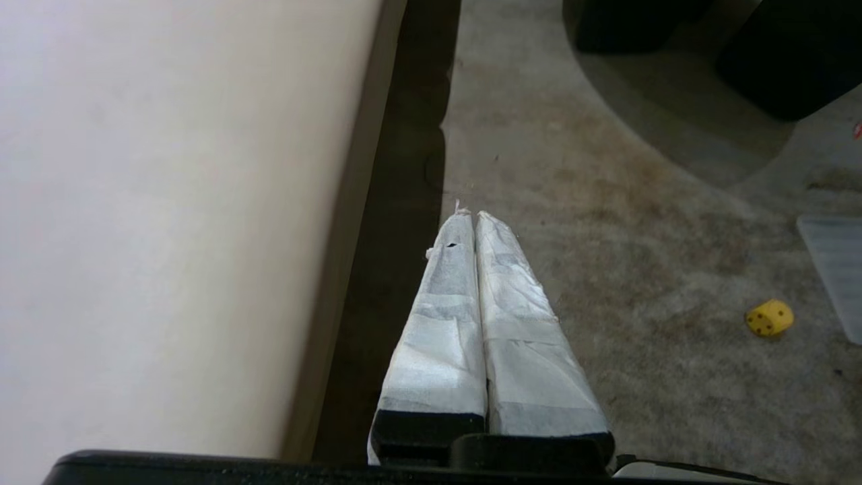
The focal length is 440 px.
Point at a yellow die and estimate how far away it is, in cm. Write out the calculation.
Position in the image: (768, 318)
Edges: (761, 303), (779, 335)
Size in pixels = sqrt((779 - 761)^2 + (335 - 303)^2) = 37 px
Physical size: about 6.1 cm
Depth = focal length * physical size / size in pixels = 440 * 6.1 / 37 = 72.5 cm
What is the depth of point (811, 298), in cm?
83.4
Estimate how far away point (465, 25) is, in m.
1.087
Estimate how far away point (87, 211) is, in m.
0.286
